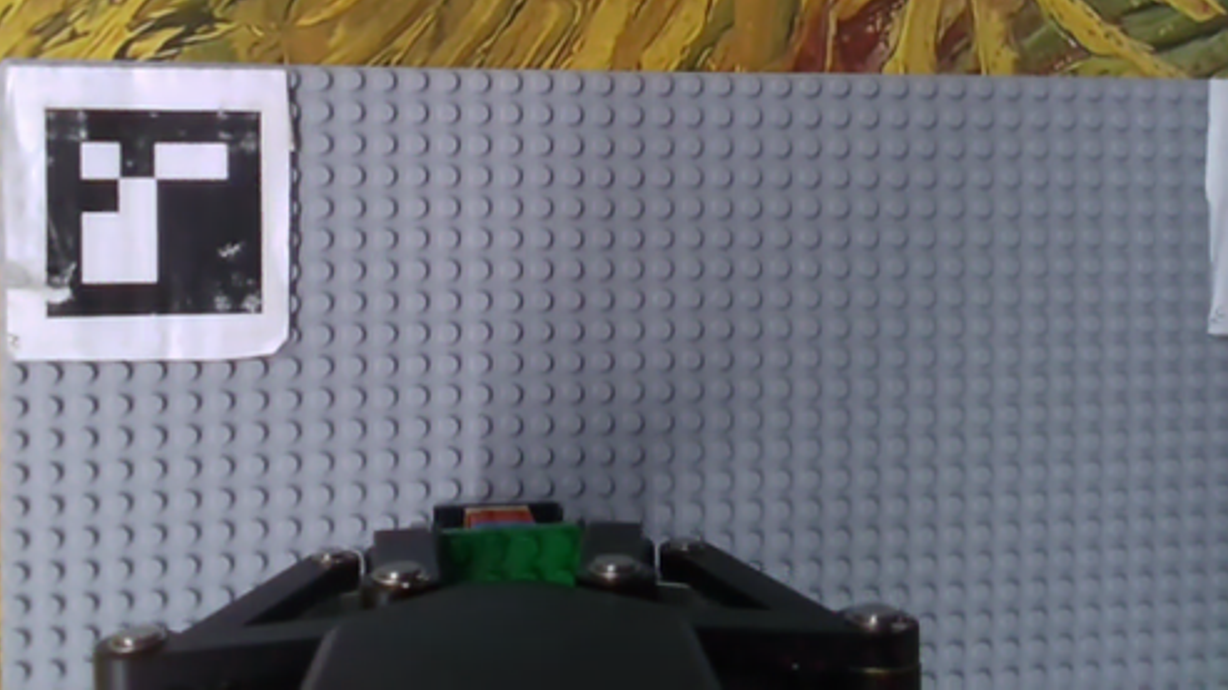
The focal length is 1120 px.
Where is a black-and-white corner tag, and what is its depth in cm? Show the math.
Location: (148, 145)
Endpoints: (144, 66), (144, 359)
Size in the image = 359 - 66 = 293 px
Real size: about 7.1 cm
Depth = focal length * real size / size in the image = 1120 * 7.1 / 293 = 27.1 cm
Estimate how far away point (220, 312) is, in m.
0.275
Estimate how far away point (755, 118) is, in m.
0.293
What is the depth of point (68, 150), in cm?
27.0
